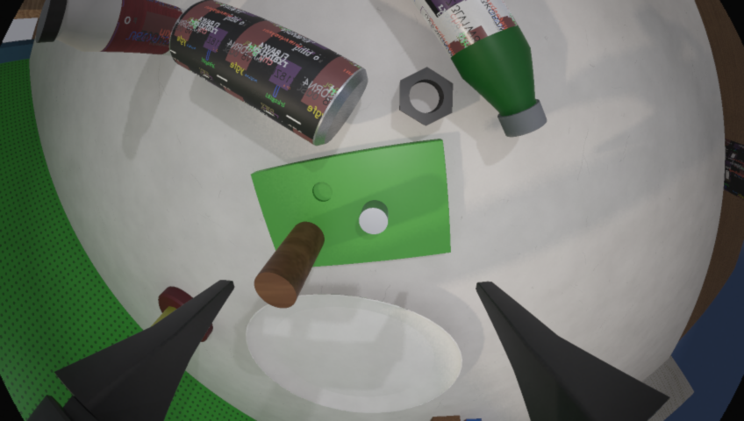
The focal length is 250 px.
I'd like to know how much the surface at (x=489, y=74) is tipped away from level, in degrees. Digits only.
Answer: 47
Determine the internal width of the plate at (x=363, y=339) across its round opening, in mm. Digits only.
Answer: 248
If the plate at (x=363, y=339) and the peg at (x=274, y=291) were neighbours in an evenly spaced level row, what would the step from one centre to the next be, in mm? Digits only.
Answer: 175
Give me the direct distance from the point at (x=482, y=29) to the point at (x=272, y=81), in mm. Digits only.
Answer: 109
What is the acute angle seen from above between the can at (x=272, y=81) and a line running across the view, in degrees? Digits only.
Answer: 33
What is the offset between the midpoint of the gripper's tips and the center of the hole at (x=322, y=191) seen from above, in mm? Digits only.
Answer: 35
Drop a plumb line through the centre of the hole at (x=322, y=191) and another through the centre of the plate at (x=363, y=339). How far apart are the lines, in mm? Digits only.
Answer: 210
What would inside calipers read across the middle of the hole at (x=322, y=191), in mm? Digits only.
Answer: 15
